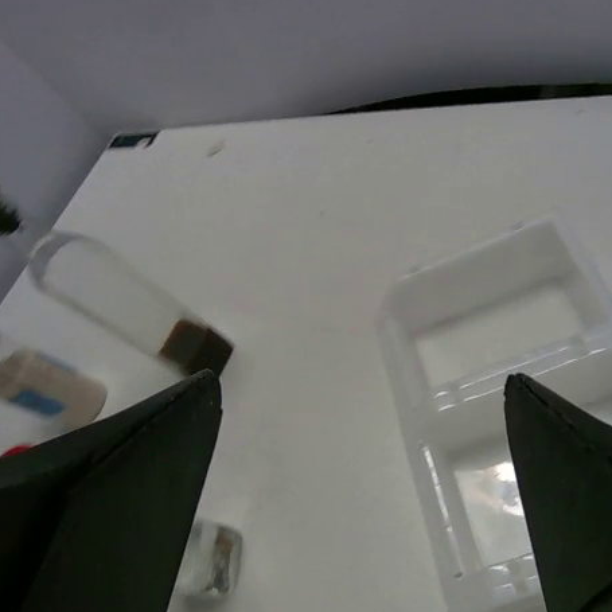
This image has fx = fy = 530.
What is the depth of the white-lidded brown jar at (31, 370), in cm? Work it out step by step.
Physical size ~ 5.8 cm
Edge pixels: (17, 405), (39, 351)
Size in pixels = sqrt((39 - 17)**2 + (405 - 351)**2) = 58 px
Distance from the camera = focal length * physical size / size in pixels = 530 * 5.8 / 58 = 53.0 cm
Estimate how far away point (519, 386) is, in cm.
13.5
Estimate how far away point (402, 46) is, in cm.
62.7
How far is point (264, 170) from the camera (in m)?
0.705
